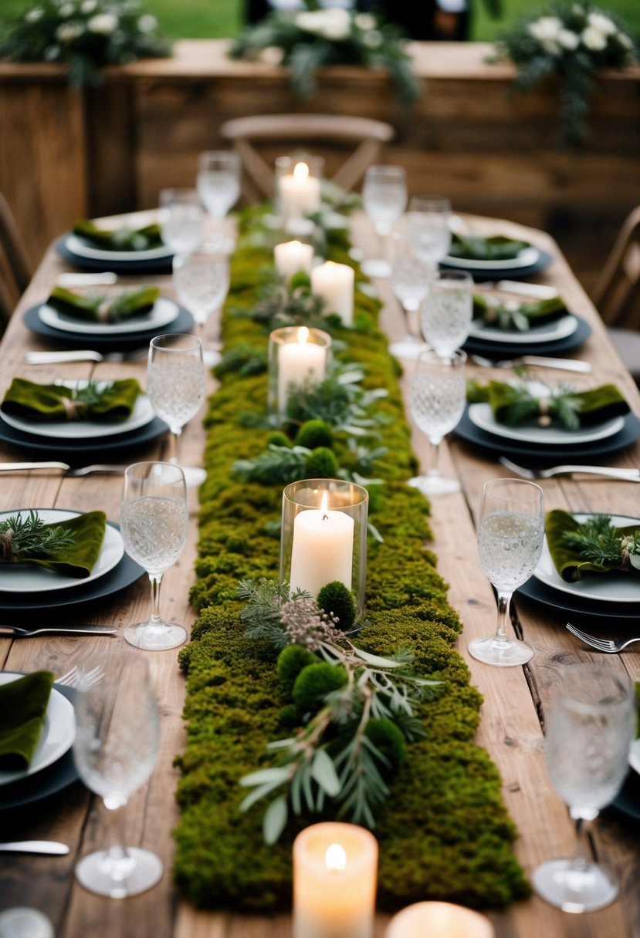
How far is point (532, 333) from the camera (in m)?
2.305
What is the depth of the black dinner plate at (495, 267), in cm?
269.1
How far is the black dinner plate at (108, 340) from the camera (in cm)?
219.7
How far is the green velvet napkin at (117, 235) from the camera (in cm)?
272.7
